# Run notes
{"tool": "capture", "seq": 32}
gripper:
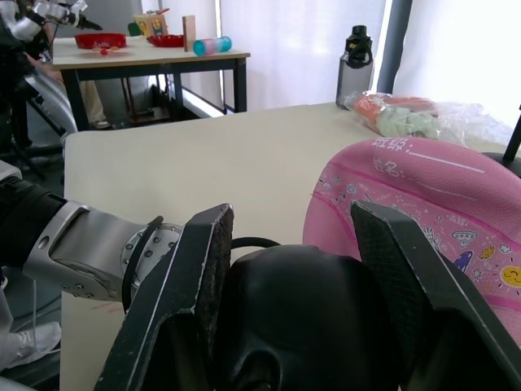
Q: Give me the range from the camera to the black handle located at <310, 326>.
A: Approximately 64 mm.
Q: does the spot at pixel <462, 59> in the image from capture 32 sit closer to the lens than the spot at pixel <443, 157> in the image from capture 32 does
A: No.
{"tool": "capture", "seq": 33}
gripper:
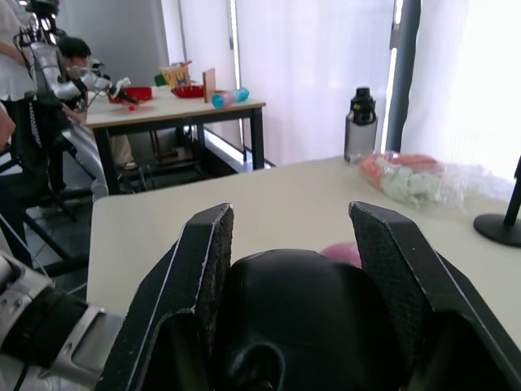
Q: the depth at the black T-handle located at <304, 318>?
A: Approximately 65 mm.
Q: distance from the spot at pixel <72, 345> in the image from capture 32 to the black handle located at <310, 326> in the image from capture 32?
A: Approximately 286 mm.
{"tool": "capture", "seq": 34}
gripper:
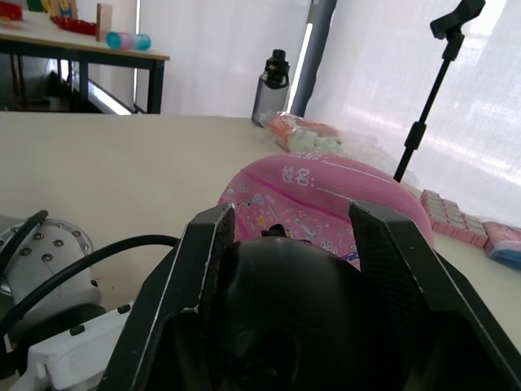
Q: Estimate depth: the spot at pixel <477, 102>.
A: Approximately 742 mm.
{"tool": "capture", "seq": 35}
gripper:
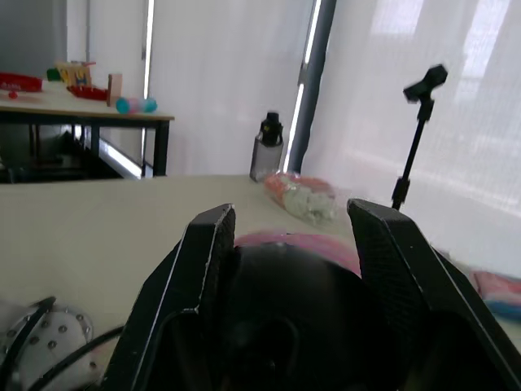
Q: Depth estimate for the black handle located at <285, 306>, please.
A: Approximately 65 mm.
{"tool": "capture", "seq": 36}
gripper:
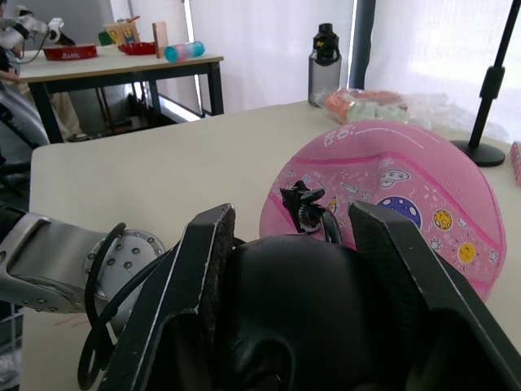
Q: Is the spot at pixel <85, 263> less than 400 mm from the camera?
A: Yes.
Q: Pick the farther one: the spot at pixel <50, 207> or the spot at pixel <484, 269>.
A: The spot at pixel <50, 207>.
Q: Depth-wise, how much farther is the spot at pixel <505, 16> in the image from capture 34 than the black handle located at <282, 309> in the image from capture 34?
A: Approximately 623 mm.
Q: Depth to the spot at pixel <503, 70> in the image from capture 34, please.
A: Approximately 700 mm.
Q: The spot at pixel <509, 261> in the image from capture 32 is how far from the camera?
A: Approximately 191 mm.
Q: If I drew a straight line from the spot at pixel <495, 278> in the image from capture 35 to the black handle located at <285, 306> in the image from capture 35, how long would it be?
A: Approximately 675 mm.
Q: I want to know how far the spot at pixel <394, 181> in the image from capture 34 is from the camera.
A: Approximately 248 mm.
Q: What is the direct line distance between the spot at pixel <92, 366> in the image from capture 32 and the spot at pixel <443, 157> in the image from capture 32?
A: Approximately 323 mm.
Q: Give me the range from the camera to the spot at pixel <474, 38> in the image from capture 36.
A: Approximately 753 mm.
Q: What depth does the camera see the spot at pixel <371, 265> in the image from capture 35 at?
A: Approximately 80 mm.
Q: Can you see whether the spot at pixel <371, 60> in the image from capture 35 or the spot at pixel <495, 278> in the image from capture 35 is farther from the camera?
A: The spot at pixel <371, 60> in the image from capture 35.
